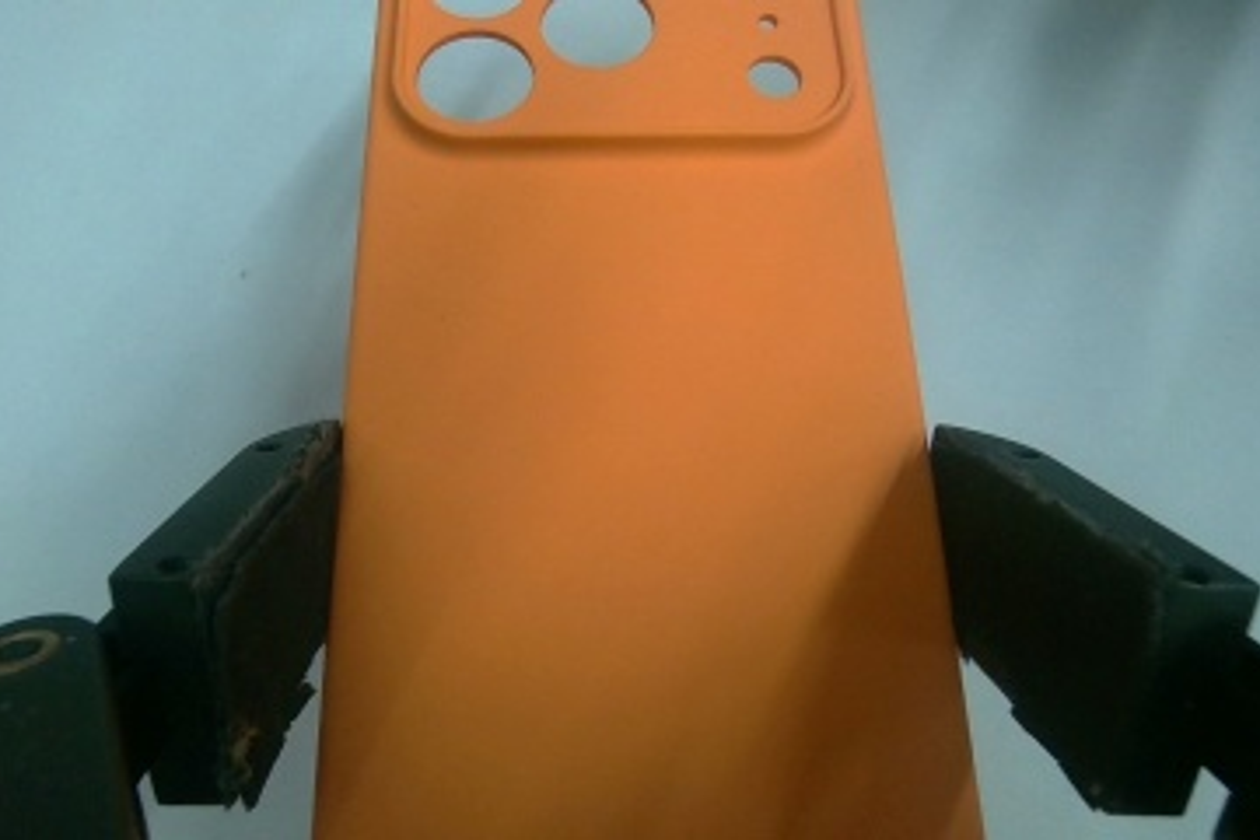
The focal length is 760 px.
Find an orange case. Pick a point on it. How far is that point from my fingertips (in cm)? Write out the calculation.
Where the fingertips would meet: pixel (632, 470), depth ≈ 11.4 cm
Orange case: pixel (645, 659), depth ≈ 7.8 cm
Ahead = object depth − fingertip depth = 7.8 − 11.4 = -3.6 cm
Right of the fingertips ≈ -0.2 cm
Down from the fingertips ≈ 1.7 cm
Total distance = √(ahead² + right² + down²) = √((-3.6)² + (-0.2)² + 1.7²) = 4.0 cm
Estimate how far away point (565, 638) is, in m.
0.08
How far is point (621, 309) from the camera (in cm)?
8.9
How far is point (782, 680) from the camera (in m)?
0.08
